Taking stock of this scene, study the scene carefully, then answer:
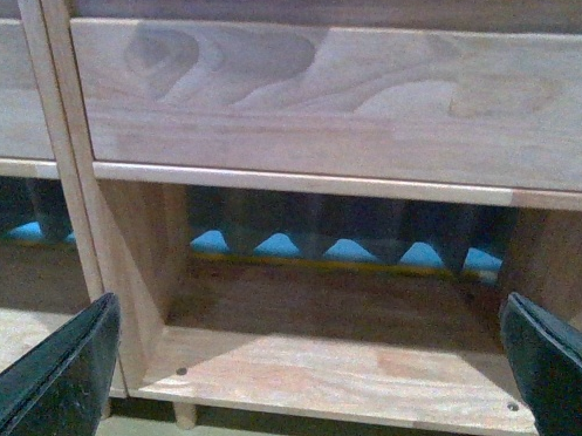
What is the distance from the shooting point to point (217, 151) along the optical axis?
1.465 feet

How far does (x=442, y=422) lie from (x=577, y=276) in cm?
26.0

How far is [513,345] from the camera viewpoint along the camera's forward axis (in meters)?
0.100

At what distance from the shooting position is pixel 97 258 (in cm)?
54.0

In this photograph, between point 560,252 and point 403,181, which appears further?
point 560,252

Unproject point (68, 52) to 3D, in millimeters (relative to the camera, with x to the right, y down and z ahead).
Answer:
(-196, -146, 397)

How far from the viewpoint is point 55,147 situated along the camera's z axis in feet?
1.498

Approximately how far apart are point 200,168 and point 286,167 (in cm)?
8.6

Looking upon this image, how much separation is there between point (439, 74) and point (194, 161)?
236 millimetres

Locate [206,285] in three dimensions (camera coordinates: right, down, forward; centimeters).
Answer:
(-16.1, 12.8, 88.5)

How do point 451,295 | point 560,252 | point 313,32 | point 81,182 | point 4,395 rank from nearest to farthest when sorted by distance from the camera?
point 4,395 < point 313,32 < point 81,182 < point 560,252 < point 451,295

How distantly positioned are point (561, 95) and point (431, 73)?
0.109 m

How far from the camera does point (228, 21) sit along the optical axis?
0.369 metres

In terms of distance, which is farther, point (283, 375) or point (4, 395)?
point (283, 375)

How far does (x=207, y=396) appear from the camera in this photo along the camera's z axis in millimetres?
657

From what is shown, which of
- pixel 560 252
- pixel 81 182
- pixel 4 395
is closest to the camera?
pixel 4 395

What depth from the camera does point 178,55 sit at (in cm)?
39.0

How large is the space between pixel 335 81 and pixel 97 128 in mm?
233

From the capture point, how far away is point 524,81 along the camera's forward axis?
383 millimetres

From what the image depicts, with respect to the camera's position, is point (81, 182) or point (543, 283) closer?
point (81, 182)

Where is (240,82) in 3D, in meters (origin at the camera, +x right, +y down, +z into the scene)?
(-0.044, -0.117, 0.400)

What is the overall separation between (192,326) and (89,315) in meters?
0.720

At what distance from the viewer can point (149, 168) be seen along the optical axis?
0.464 metres
